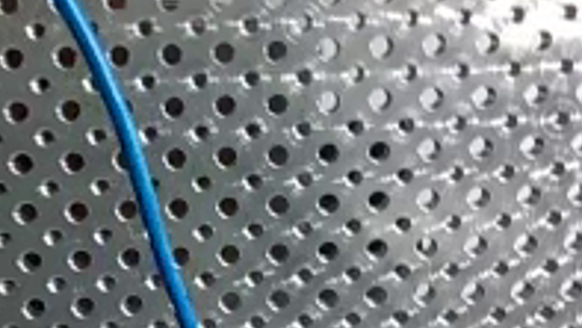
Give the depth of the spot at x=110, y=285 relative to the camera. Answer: Close to 0.36 m.
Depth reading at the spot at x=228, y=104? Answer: About 0.35 m.
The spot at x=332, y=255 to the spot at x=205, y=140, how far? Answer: 0.07 m
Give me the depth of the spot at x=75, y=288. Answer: Maybe 0.35 m.
